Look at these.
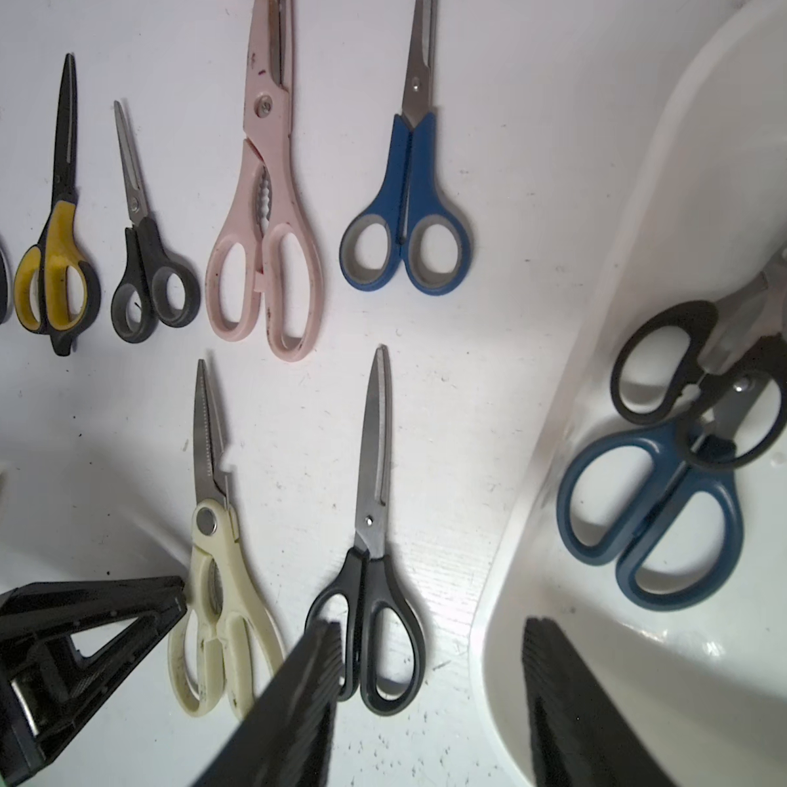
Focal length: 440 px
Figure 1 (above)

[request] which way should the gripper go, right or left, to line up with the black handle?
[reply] right
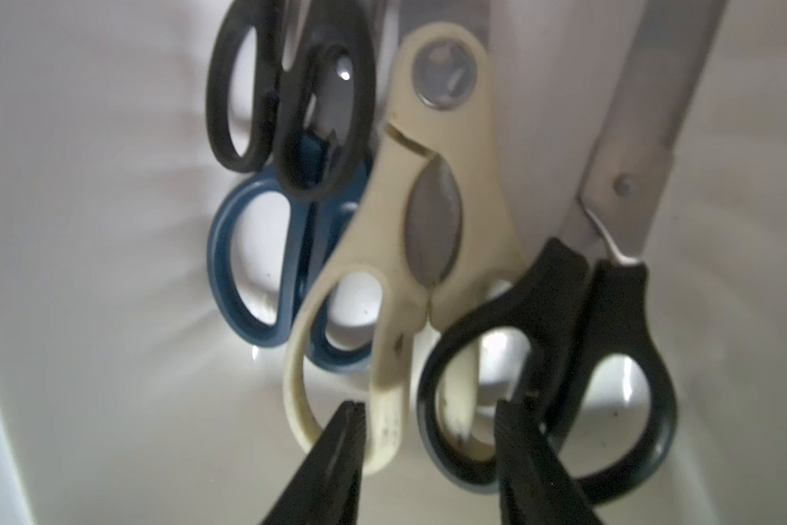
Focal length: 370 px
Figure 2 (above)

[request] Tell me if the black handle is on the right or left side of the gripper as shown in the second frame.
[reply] left
